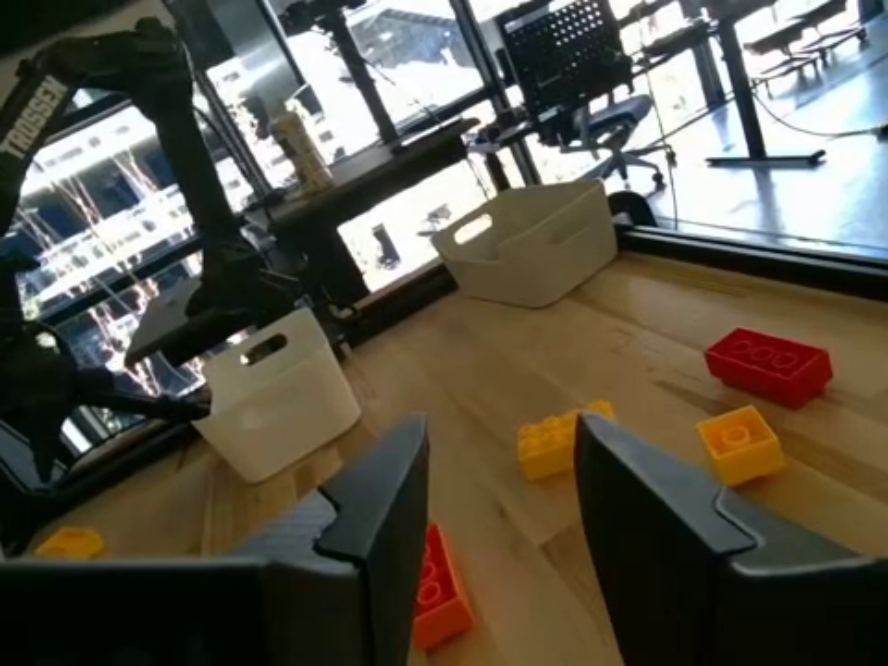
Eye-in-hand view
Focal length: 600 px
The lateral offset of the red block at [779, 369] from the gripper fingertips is 17.5 cm right.
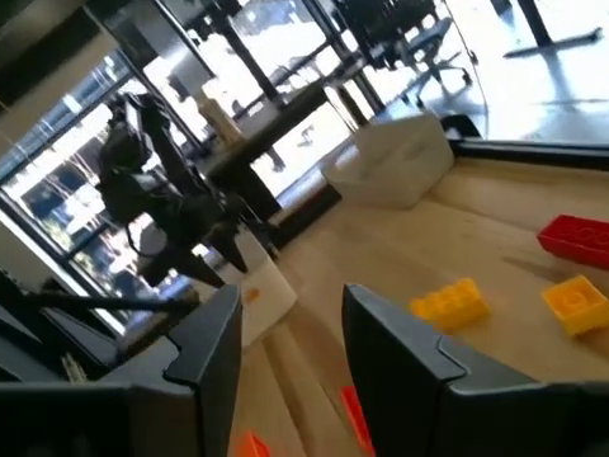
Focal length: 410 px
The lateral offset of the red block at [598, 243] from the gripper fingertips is 26.1 cm right.
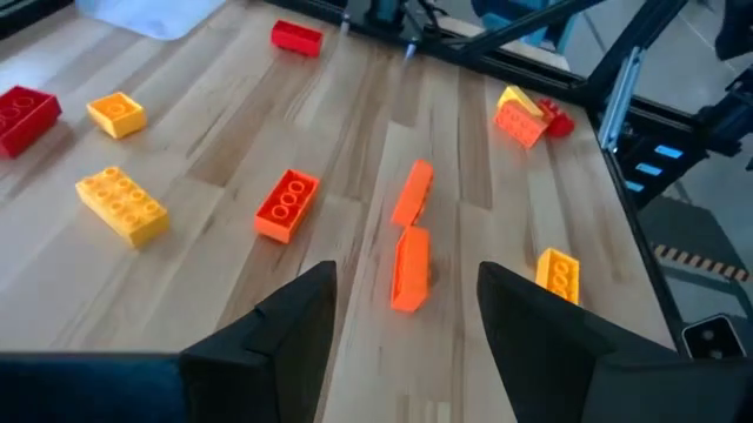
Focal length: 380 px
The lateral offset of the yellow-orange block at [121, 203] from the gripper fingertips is 20.5 cm left.
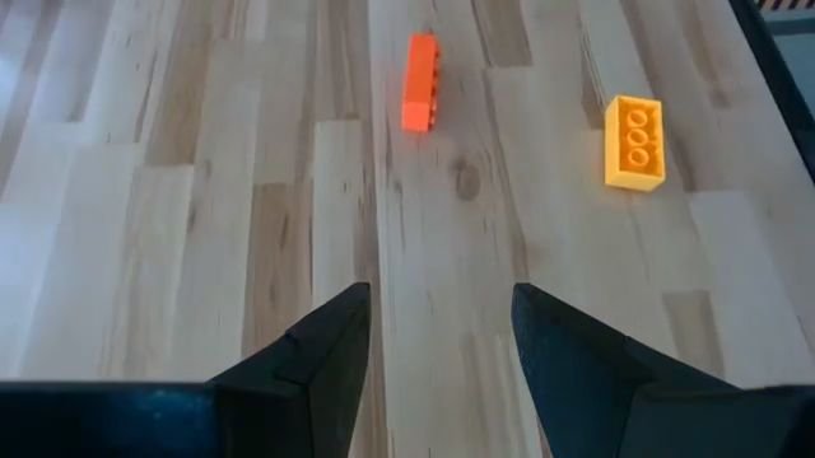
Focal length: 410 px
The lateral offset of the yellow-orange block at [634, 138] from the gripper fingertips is 14.7 cm right.
